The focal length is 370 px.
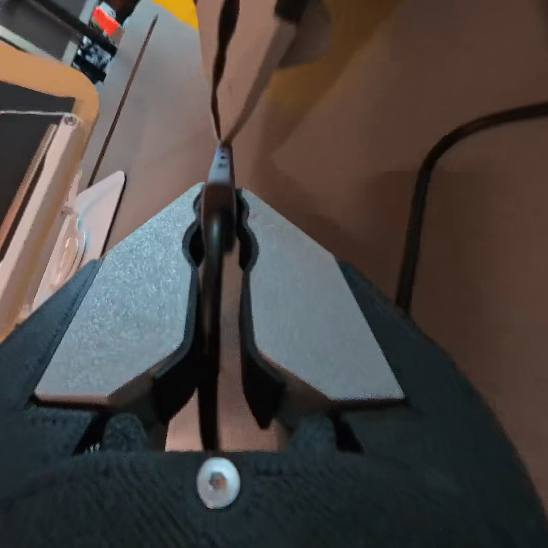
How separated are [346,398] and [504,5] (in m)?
0.202

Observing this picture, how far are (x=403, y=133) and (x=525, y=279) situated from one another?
0.088m

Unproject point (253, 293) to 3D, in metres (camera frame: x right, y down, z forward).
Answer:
(-0.006, 0.004, 0.087)

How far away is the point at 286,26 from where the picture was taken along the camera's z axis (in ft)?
0.464

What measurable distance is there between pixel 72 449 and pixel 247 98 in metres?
0.154

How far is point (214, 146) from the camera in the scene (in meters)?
0.302

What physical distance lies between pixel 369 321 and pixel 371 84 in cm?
17.7

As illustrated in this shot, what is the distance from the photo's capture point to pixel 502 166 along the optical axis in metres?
0.155

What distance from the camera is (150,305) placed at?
0.081m

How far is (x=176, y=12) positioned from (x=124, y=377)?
340 millimetres

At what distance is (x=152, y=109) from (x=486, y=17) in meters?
0.362

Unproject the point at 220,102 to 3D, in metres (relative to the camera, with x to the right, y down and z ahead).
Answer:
(-0.027, -0.085, 0.169)

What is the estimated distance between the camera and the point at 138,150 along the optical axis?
40.9cm

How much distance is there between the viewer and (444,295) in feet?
0.511

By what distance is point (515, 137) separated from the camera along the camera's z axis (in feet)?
0.509

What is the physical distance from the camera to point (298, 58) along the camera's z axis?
17.3cm

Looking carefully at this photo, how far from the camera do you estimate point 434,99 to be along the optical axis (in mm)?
182

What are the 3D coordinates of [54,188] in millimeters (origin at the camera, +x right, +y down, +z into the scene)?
(-194, -75, 294)
